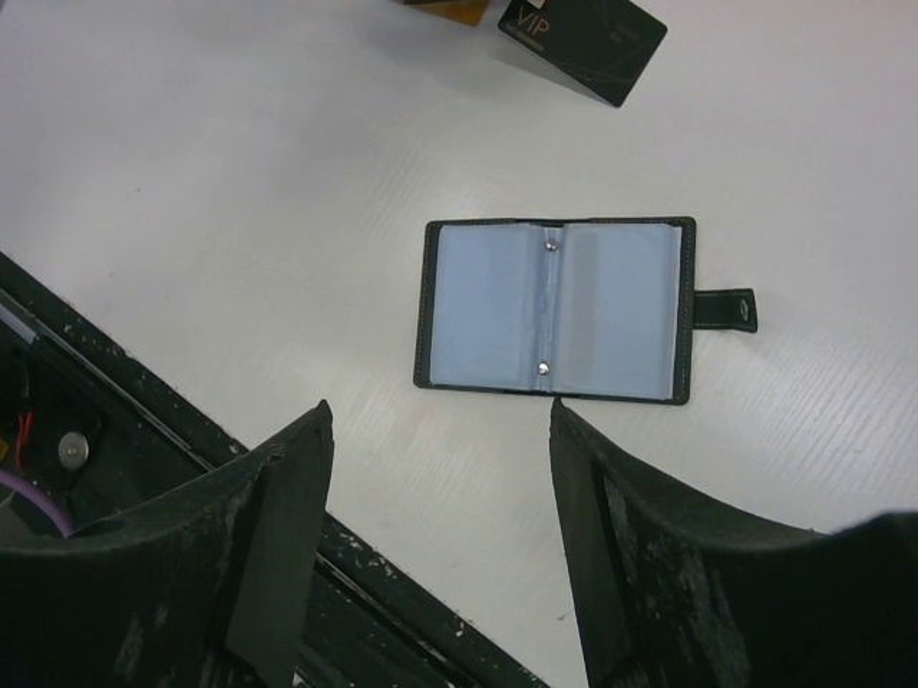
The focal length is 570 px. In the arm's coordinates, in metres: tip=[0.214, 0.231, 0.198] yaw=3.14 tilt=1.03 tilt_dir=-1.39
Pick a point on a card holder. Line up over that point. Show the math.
Card holder: pixel (584, 308)
Going straight down, the gripper lands at: (549, 421)
Gap right in the picture ≈ 0.023 m
Gap up in the picture ≈ 0.063 m
Picture right, in the arm's axes = (cos(yaw), sin(yaw)) = (cos(3.14), sin(3.14)) = (-1.000, 0.002)
Picture up, in the arm's axes = (-sin(yaw), cos(yaw)) = (-0.002, -1.000)
Move = gap right × picture right + gap up × picture up = 0.023 × (-1.000, 0.002) + 0.063 × (-0.002, -1.000) = (-0.023, -0.063) m
Target = tip + move = (0.214, 0.231) + (-0.023, -0.063) = (0.191, 0.168) m
Length of the move = √((-0.023)² + (-0.063)²) = 0.067 m
Already lined up (within 0.02 m)? 0.067 ≥ 0.02, so no
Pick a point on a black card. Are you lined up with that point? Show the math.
Black card: pixel (600, 42)
Going straight down, the gripper lands at: (549, 421)
Gap right in the picture ≈ 0.041 m
Gap up in the picture ≈ 0.225 m
Picture right, in the arm's axes = (cos(yaw), sin(yaw)) = (cos(3.14), sin(3.14)) = (-1.000, 0.002)
Picture up, in the arm's axes = (-sin(yaw), cos(yaw)) = (-0.002, -1.000)
Move = gap right × picture right + gap up × picture up = 0.041 × (-1.000, 0.002) + 0.225 × (-0.002, -1.000) = (-0.041, -0.225) m
Target = tip + move = (0.214, 0.231) + (-0.041, -0.225) = (0.173, 0.006) m
Length of the move = √((-0.041)² + (-0.225)²) = 0.229 m
Lined up (within 0.02 m)? 0.229 ≥ 0.02, so no
